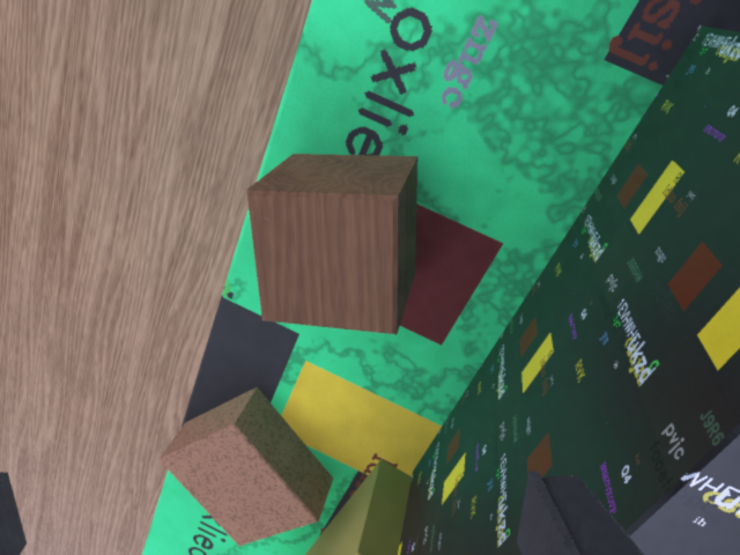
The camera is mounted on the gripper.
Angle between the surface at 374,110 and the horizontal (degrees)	0°
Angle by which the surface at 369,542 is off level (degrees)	90°
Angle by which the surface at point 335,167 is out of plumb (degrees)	0°
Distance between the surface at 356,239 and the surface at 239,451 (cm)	15 centimetres
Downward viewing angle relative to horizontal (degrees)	61°
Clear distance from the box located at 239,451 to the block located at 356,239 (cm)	8 centimetres
